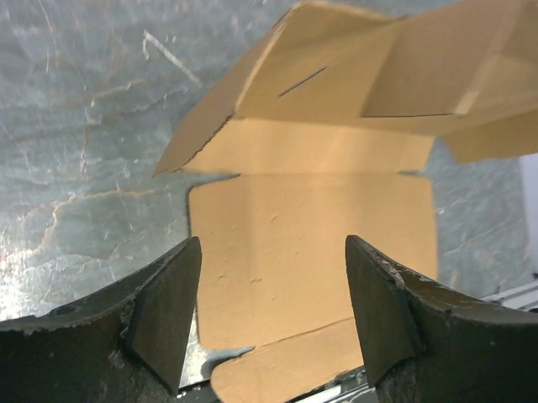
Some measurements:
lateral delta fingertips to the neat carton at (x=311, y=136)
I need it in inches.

right: 1.9 inches

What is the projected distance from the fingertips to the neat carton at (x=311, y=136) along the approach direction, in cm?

approximately 23.0 centimetres

